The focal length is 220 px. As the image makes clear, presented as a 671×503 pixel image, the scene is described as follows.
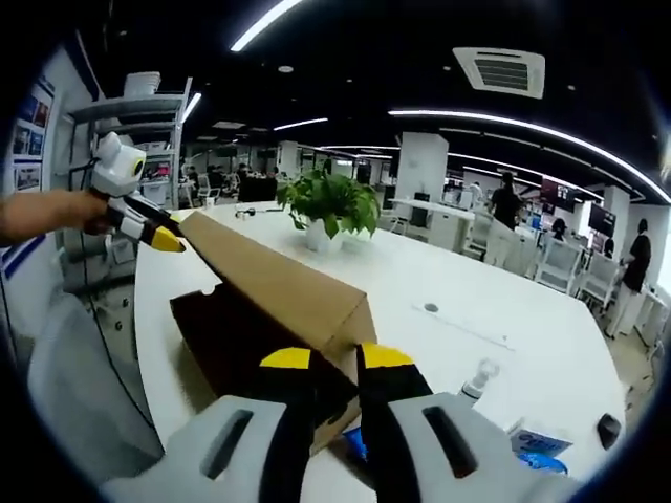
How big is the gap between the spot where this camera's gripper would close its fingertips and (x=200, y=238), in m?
0.187

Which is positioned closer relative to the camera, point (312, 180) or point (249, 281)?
point (249, 281)

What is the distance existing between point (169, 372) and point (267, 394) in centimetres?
32.1

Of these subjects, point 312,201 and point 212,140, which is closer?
point 312,201

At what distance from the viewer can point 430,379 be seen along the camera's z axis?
290mm

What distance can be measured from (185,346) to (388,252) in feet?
2.527

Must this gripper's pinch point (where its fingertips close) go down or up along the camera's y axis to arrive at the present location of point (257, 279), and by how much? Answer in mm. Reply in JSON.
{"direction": "up", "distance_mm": 34}

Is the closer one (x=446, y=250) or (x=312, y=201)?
(x=312, y=201)

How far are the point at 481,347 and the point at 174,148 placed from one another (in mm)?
2493

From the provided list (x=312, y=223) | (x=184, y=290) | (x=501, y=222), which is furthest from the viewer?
(x=501, y=222)

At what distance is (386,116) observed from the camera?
4427 mm

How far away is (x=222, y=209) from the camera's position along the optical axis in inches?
56.65

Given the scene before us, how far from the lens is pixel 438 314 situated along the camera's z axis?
475 mm

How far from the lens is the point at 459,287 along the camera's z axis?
2.035 ft

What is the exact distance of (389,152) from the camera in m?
5.623

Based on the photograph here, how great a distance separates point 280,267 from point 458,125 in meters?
5.531

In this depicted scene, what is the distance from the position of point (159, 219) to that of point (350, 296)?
1.054ft

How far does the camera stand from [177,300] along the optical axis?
279 mm

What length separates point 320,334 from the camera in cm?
10.1

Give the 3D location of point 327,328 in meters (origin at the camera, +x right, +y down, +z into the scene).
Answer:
(-0.004, 0.040, 0.103)

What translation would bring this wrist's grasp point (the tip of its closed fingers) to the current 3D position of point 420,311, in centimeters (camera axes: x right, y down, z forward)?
(19.0, 9.9, 35.9)

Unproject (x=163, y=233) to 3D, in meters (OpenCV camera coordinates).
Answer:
(-0.217, -0.018, 0.214)

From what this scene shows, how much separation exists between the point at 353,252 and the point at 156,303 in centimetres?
67.8

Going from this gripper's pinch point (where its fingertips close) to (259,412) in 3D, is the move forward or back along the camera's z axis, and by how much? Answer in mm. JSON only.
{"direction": "back", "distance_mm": 76}

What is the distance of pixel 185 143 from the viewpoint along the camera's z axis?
4841mm

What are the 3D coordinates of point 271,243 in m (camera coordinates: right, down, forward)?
(-0.256, -0.014, 0.837)

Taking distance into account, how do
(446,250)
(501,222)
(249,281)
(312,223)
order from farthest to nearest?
(501,222)
(446,250)
(312,223)
(249,281)
